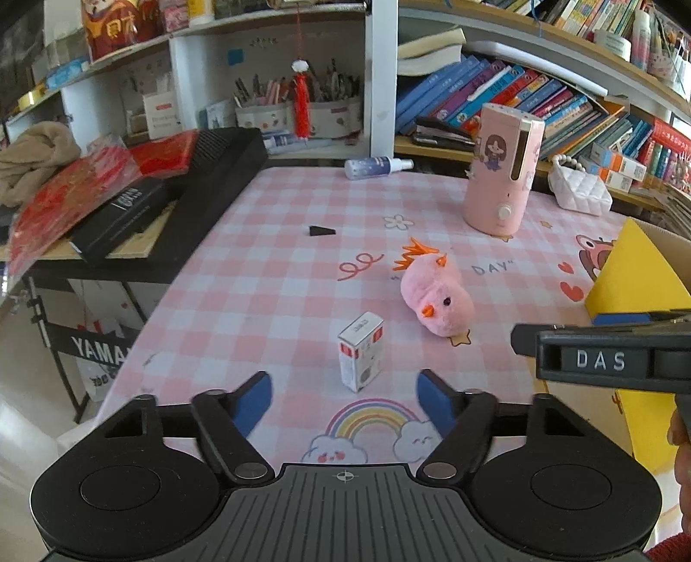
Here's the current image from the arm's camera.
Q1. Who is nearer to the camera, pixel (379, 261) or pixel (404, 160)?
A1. Pixel (379, 261).

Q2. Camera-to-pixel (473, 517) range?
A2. Approximately 4.6 cm.

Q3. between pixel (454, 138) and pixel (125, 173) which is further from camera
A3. Pixel (454, 138).

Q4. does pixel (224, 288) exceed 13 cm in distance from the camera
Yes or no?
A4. Yes.

